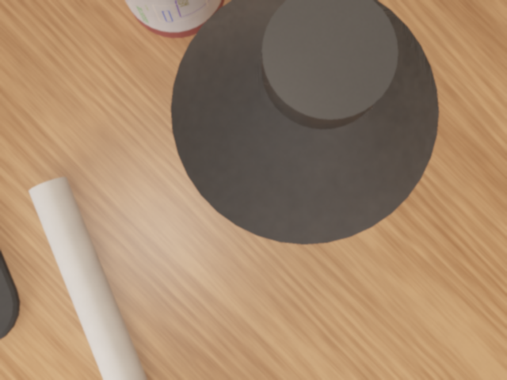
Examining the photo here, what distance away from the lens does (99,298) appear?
442mm

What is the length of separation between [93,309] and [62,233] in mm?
49

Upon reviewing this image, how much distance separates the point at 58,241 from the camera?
444 millimetres

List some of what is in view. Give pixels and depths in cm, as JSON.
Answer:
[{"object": "bottle", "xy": [304, 115], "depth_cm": 16.1}]

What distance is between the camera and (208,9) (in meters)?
0.45

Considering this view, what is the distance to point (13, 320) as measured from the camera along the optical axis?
0.46m

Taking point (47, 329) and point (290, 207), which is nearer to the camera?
point (290, 207)

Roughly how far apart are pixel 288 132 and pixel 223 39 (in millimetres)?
45

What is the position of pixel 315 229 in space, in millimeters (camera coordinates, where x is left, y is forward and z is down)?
(-19, 227, 12)

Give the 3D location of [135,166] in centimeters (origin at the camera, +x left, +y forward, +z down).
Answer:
(7.7, 47.1, -1.5)

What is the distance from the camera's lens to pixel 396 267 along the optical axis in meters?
0.47

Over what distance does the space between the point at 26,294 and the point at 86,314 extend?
0.05 m

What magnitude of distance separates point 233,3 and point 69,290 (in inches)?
10.47

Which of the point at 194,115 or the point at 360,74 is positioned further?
the point at 194,115

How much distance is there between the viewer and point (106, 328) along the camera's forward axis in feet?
1.44

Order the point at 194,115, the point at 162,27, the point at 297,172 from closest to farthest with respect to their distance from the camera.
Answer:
the point at 297,172
the point at 194,115
the point at 162,27

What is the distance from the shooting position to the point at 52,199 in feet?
1.46

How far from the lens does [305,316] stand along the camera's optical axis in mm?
466
